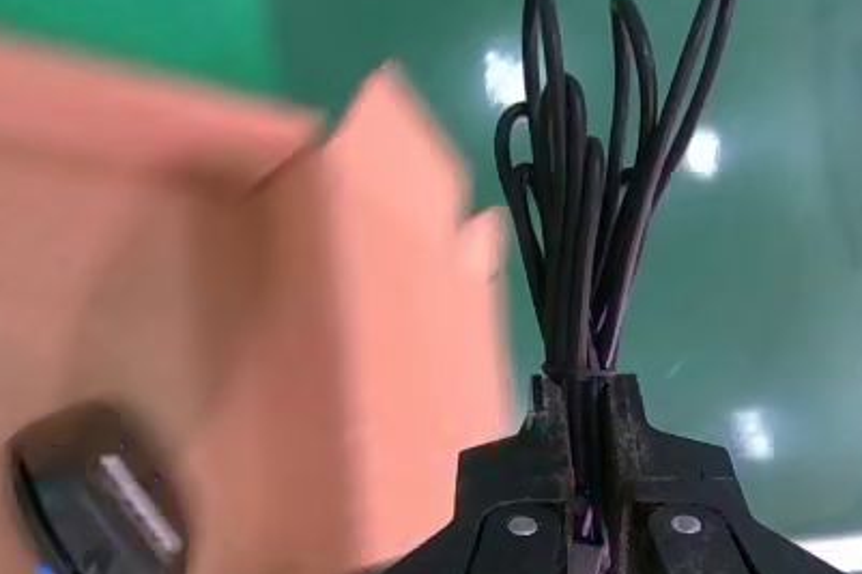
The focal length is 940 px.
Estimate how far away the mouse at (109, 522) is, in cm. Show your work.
True size ≈ 5.1 cm
Edges: (37, 549), (182, 496)
Size in pixels = √((182 - 37)² + (549 - 496)²) = 154 px
Depth = focal length × true size / size in pixels = 940 × 5.1 / 154 = 31.1 cm
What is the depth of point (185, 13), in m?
0.407
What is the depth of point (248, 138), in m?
0.377
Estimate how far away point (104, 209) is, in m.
0.356
